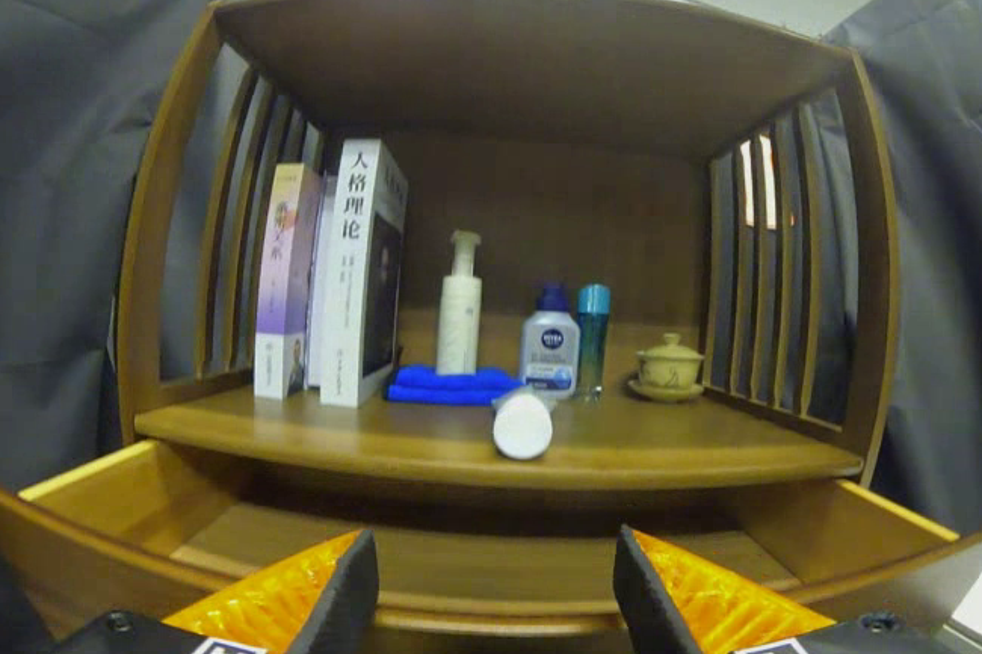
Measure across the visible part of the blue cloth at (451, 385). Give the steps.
Physical size ≈ 12.3 cm
Edges: (390, 384), (519, 387)
Apparent size = √((519 - 390)² + (387 - 384)²) = 129 px
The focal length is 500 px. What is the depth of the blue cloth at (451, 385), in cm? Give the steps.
Distance = focal length × physical size / apparent size = 500 × 12.3 / 129 = 47.7 cm
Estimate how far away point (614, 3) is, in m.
0.292
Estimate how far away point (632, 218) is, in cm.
64.2
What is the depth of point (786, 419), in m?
0.411
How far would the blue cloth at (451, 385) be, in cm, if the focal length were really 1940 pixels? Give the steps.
Distance = focal length × physical size / apparent size = 1940 × 12.3 / 129 = 185.0 cm
